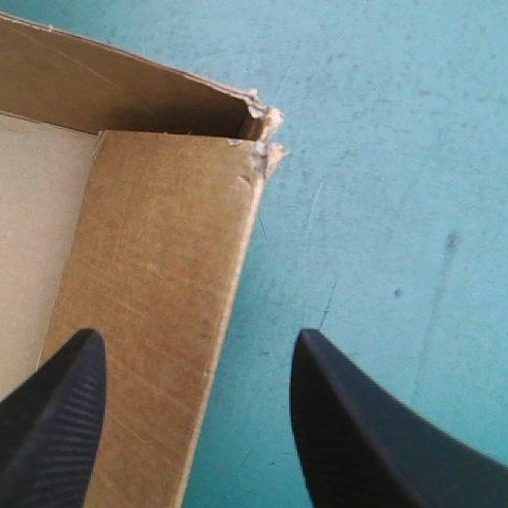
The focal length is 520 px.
tool tip to the box located at 6,132: 187 mm
